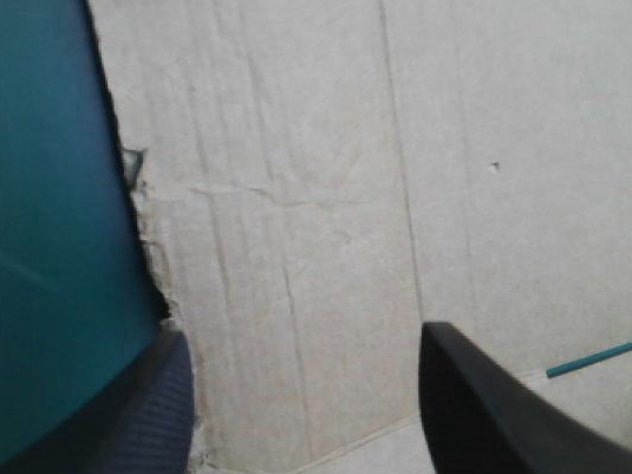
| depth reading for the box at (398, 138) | 21.8 cm. |
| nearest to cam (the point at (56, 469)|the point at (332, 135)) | The point at (56, 469). |
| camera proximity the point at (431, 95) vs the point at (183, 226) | The point at (183, 226). |
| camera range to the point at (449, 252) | 23.1 cm. |
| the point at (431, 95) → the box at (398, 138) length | 2.2 cm. |
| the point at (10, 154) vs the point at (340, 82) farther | The point at (340, 82). |
